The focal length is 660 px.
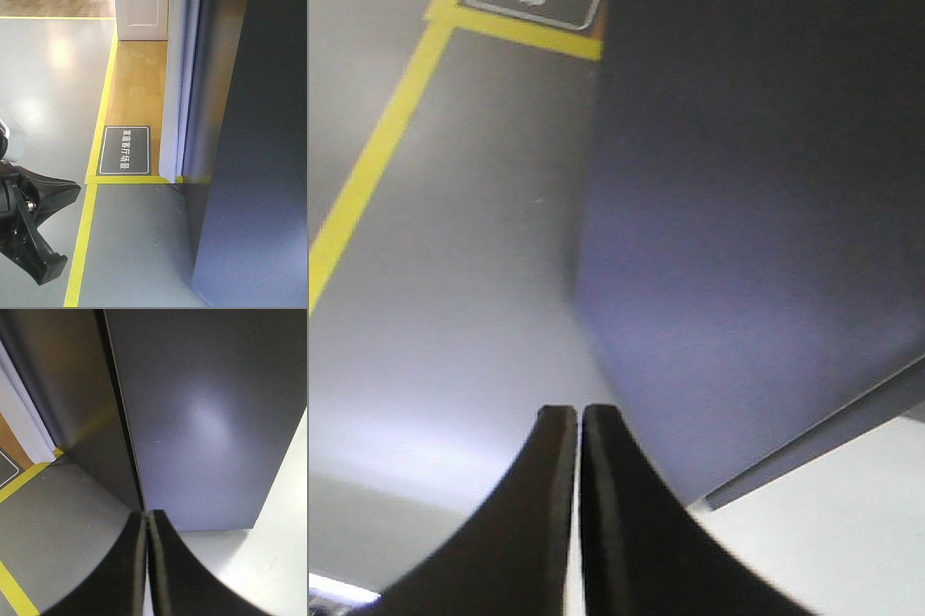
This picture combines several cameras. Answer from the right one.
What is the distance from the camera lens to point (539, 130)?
129.6 cm

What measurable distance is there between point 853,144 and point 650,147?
0.265 m

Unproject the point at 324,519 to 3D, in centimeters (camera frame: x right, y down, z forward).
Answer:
(-43.4, 31.5, 98.4)

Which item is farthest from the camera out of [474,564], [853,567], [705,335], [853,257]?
[853,567]

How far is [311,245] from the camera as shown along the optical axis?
1176 mm

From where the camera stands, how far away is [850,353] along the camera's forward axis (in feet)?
1.439

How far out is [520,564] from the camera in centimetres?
7.1

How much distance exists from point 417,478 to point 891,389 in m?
0.768

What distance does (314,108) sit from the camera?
4.253 ft

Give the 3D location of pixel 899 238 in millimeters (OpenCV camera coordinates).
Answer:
(146, -36, 354)

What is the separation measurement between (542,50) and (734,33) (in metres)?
1.041

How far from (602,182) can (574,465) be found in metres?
0.668

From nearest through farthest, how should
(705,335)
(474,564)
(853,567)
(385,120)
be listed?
(474,564) → (705,335) → (853,567) → (385,120)

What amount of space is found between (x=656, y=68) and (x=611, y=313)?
1.488 feet

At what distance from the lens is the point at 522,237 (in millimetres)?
1202

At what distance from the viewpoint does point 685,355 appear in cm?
71.9

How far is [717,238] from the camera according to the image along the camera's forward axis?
54.6 cm

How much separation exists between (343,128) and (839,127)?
1.157 meters

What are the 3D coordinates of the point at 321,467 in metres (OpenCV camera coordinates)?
(-0.454, 0.246, 1.015)

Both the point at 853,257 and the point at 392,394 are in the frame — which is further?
the point at 392,394

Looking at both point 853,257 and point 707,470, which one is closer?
point 853,257

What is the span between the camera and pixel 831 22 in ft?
1.129
